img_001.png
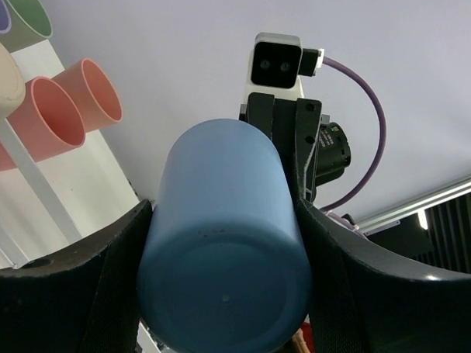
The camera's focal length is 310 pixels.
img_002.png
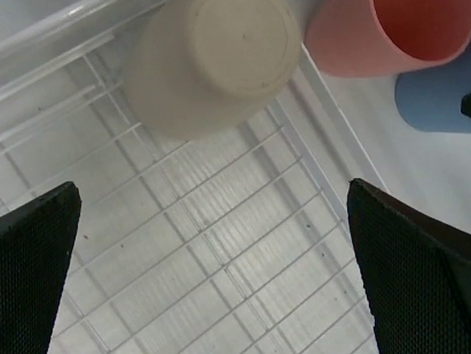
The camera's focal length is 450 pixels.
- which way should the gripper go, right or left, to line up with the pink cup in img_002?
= right
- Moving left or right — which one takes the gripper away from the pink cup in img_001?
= right
